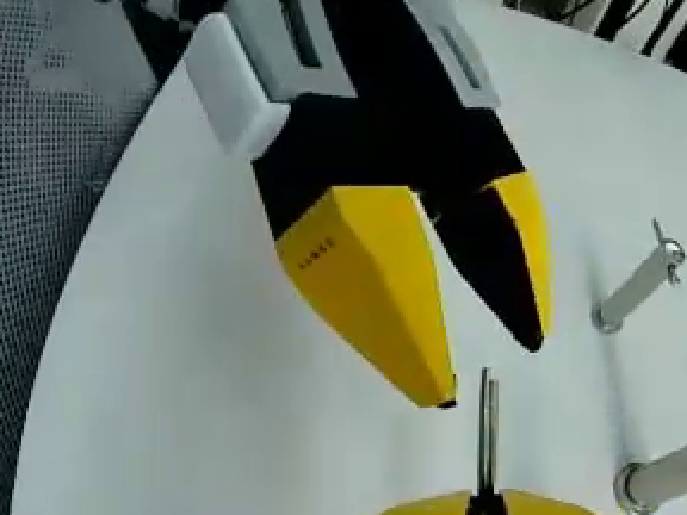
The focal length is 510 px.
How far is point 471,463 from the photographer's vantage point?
18.2 cm

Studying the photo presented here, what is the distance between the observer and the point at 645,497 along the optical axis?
0.162 m

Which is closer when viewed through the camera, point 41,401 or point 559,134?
point 41,401

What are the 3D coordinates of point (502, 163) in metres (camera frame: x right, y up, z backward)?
(0.042, 0.026, -0.129)

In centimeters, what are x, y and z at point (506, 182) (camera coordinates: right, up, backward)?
(4.3, 2.0, -12.7)

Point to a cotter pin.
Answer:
(485,437)

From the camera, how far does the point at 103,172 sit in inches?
10.34

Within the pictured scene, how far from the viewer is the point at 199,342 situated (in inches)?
7.88

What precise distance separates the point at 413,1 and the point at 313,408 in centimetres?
14.7

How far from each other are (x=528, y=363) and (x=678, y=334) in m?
0.103

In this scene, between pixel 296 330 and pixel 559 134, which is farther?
pixel 559 134

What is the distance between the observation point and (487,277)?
0.425 ft

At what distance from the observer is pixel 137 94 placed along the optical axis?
28.7cm

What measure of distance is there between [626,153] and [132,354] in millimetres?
343

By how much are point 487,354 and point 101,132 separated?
0.780ft

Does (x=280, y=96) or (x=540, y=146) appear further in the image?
(x=540, y=146)

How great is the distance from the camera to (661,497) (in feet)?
0.509

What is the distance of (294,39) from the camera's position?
0.101 metres
